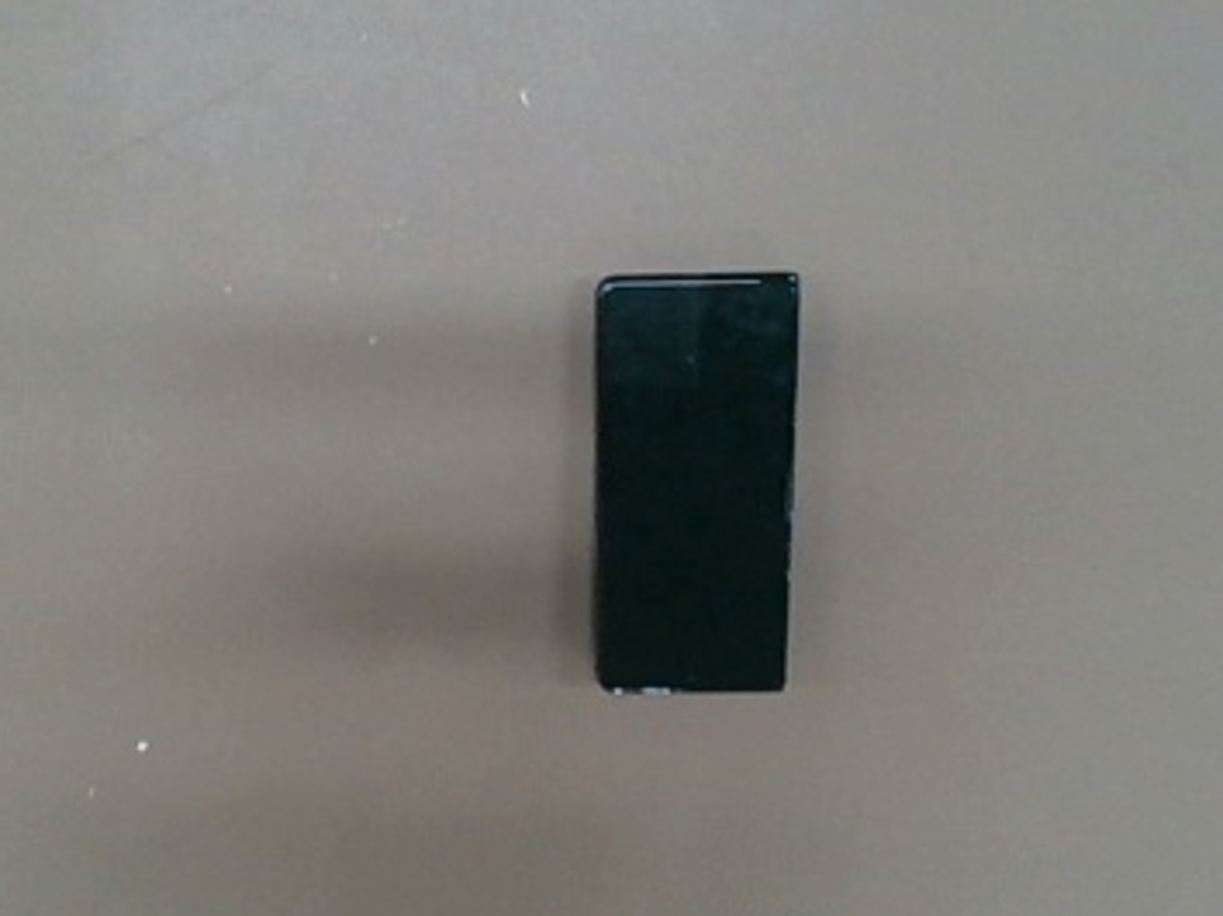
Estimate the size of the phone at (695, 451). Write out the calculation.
Physical span ≈ 15.6 cm
Endpoints: (692, 693), (698, 275)
Span in the image = √((698 − 692)² + (693 − 275)²) = 418 px
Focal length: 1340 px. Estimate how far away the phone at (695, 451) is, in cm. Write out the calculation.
Distance from the camera = focal length × physical span / span in the image = 1340 × 15.6 / 418 = 50.0 cm
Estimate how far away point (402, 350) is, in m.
0.484
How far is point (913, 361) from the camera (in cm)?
48.4
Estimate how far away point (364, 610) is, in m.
0.509
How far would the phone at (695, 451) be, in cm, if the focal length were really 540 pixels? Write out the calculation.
Distance from the camera = focal length × physical span / span in the image = 540 × 15.6 / 418 = 20.2 cm
